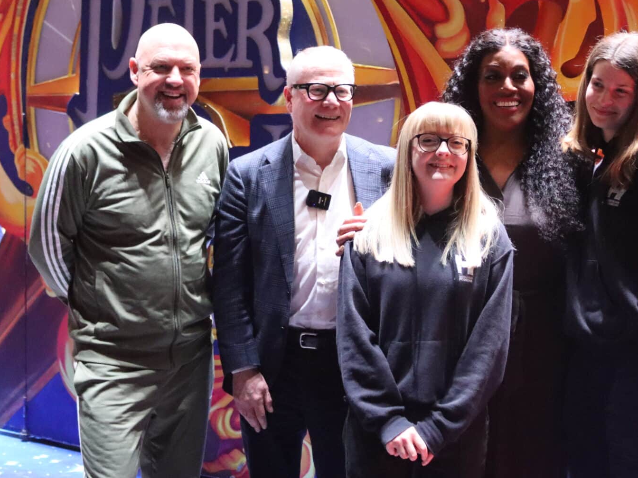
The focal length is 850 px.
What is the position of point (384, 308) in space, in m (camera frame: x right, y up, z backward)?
(0.17, -0.18, -2.13)

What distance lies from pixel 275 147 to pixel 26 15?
93.0 inches

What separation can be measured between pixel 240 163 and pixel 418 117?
63 cm

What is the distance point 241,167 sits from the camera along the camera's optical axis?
99.1 inches

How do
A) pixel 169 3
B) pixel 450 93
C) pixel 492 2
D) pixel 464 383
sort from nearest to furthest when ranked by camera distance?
pixel 464 383 < pixel 450 93 < pixel 492 2 < pixel 169 3

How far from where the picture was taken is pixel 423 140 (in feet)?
7.03

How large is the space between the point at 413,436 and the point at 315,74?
1.01 metres

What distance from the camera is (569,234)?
7.39 ft

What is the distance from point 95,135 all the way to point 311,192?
695mm

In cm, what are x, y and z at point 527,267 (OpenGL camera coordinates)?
(57, -8, -230)

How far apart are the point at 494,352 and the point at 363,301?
1.15 feet

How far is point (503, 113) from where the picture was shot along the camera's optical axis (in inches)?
91.8

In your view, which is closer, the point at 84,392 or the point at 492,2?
the point at 84,392

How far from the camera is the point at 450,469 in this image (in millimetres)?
2104

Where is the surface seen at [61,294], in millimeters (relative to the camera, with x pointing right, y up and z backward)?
(-807, -173, -2716)

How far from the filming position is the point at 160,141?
2.64 m

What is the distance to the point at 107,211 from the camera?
257cm

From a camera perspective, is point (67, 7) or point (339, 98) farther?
point (67, 7)

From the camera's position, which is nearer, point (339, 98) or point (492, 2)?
point (339, 98)

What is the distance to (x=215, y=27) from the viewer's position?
145 inches

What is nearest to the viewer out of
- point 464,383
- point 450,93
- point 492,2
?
point 464,383

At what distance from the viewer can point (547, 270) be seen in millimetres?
2298

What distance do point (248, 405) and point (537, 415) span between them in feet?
2.65
